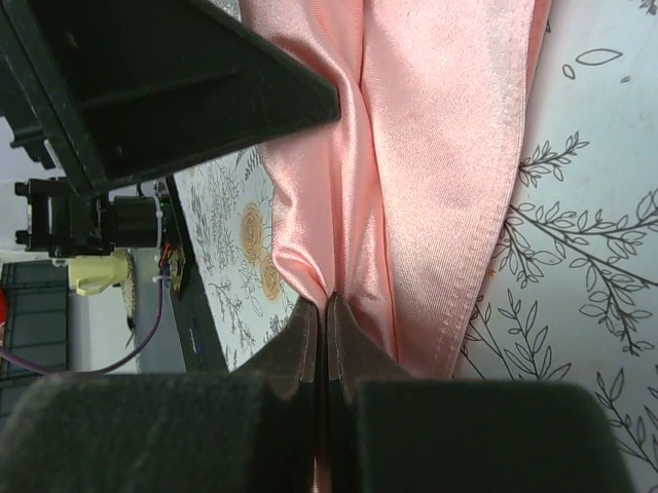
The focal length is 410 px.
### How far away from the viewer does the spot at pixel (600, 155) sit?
89 mm, roughly.

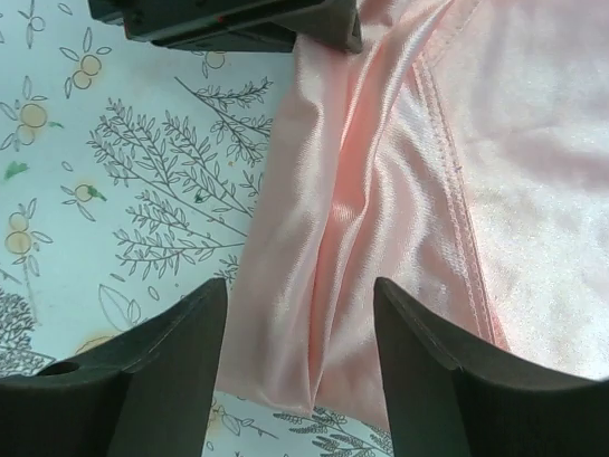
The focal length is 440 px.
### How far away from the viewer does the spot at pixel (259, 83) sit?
194 mm, roughly.

